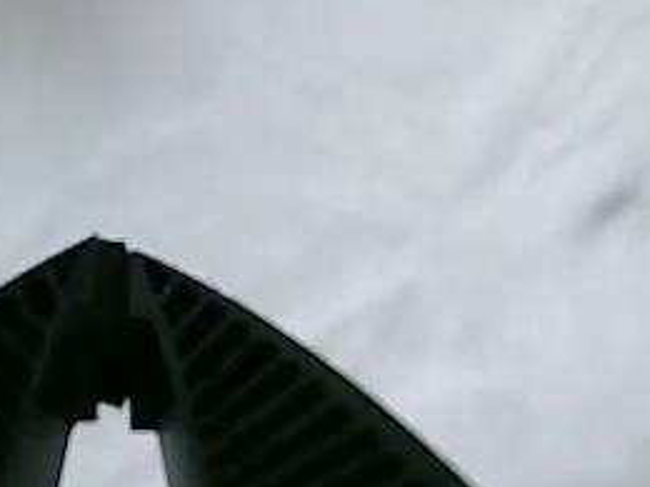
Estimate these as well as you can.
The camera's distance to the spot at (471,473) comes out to 17.6cm.
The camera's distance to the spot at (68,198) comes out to 15.8cm.
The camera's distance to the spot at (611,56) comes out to 18.0cm.
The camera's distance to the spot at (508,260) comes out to 17.7cm.
